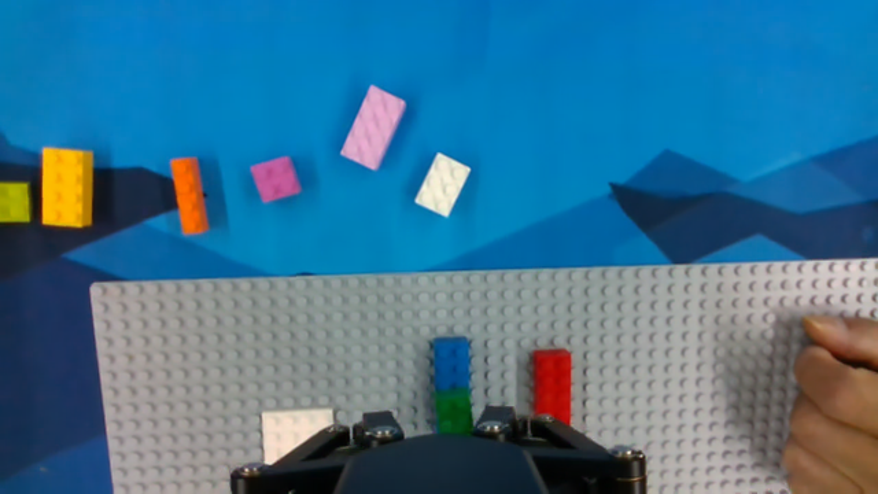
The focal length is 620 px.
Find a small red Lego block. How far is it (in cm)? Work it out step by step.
Position in the image: (553, 362)
Edge pixels: (534, 386), (571, 386)
Span in pixels = 571 − 534 = 37 px
Actual span ≈ 1.7 cm
Depth = focal length × actual span / span in pixels = 620 × 1.7 / 37 = 28.5 cm
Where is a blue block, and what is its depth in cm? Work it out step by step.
Position in the image: (449, 347)
Edge pixels: (451, 338), (451, 389)
Span in pixels = 389 − 338 = 51 px
Actual span ≈ 2.4 cm
Depth = focal length × actual span / span in pixels = 620 × 2.4 / 51 = 29.2 cm
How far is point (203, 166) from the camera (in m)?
0.27
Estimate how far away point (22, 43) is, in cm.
26.1
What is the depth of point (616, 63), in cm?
27.9
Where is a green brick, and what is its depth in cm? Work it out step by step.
Position in the image: (453, 400)
Edge pixels: (437, 413), (471, 411)
Span in pixels = √((471 − 437)² + (413 − 411)²) = 34 px
Actual span ≈ 1.6 cm
Depth = focal length × actual span / span in pixels = 620 × 1.6 / 34 = 29.2 cm
